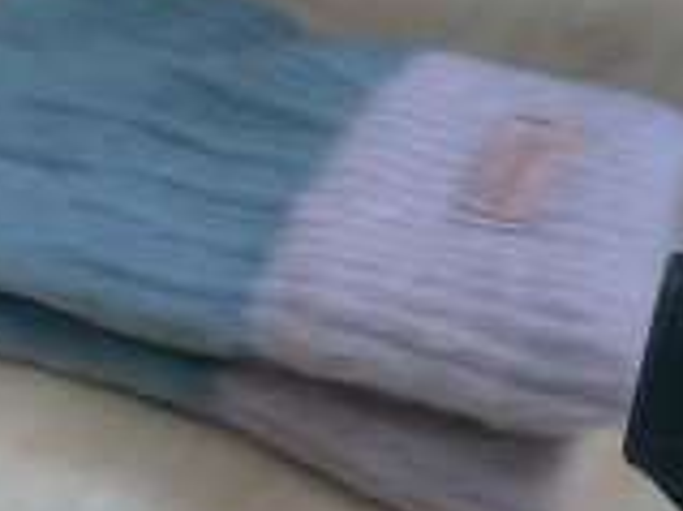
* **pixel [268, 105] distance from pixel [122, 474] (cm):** 8
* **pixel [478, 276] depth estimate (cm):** 14
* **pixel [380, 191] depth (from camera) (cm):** 15
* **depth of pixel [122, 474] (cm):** 14
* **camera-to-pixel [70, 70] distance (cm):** 20
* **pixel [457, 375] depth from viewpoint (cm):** 13
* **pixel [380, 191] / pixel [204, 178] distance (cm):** 4
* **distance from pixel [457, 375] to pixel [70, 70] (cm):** 11
